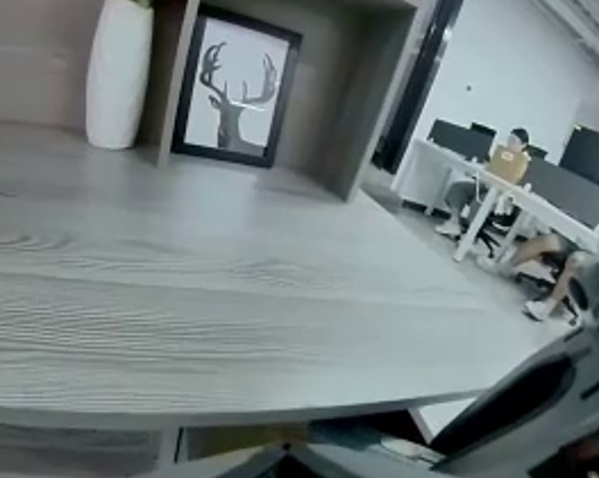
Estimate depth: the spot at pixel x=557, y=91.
138.9 inches.

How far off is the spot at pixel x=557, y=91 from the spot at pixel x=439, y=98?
68.2 inches.

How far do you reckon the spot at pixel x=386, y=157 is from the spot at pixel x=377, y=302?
142.3 inches.

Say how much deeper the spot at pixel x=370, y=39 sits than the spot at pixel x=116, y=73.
4.4 inches.

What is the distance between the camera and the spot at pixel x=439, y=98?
130.2 inches.

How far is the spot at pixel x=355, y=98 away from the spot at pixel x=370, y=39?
3.5 inches.

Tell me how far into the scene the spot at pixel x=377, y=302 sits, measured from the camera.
10.2 inches.

